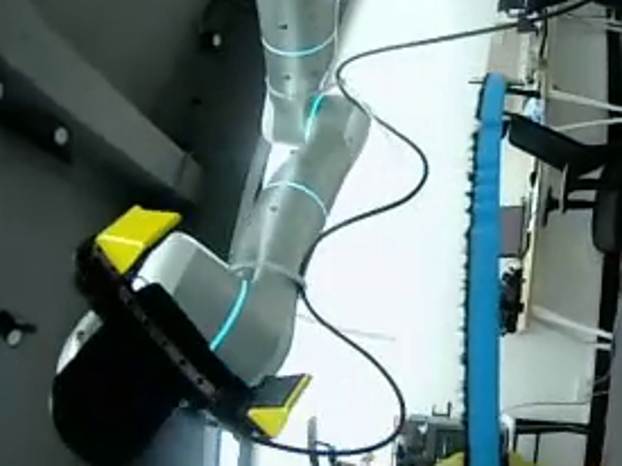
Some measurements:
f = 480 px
* **the spot at (401, 66) distance from viewpoint (meters):** 3.5
* **estimated 3D distance, the spot at (173, 26) to the spot at (75, 363) (meters):** 3.5
* **direct distance the spot at (143, 154)–the spot at (586, 175) (meters):** 2.5
